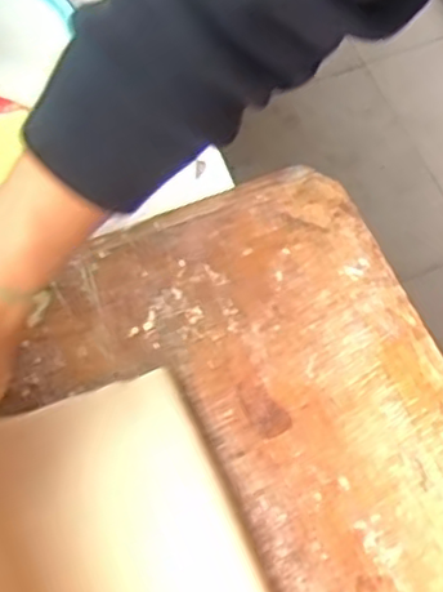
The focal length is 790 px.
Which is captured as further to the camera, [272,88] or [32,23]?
[32,23]

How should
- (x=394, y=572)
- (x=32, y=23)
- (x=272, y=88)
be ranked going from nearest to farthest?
(x=272, y=88)
(x=394, y=572)
(x=32, y=23)

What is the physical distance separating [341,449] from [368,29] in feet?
1.00

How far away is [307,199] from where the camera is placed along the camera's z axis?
0.63 m

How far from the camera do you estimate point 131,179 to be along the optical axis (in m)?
0.38

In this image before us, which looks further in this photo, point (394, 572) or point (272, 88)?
point (394, 572)

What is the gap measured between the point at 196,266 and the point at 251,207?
6.6cm

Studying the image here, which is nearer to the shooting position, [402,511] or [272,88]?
[272,88]

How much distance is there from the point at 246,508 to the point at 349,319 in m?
0.14

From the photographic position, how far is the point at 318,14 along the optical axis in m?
0.31

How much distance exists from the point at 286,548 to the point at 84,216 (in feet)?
0.85

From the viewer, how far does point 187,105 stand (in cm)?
35.8

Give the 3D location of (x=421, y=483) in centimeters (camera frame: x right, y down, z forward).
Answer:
(13.0, 11.8, 52.8)

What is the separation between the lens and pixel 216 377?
1.876 ft

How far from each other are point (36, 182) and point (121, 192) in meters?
0.04

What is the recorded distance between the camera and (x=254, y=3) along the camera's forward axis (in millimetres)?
309

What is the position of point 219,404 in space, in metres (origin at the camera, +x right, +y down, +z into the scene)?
(0.000, 0.071, 0.564)

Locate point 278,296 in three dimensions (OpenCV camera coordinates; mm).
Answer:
(43, -1, 588)

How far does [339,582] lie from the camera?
0.51 meters

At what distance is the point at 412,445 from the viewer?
1.760 feet

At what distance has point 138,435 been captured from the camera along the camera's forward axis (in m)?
0.55

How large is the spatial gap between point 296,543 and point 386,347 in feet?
0.46

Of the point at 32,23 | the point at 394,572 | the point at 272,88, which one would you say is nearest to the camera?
the point at 272,88
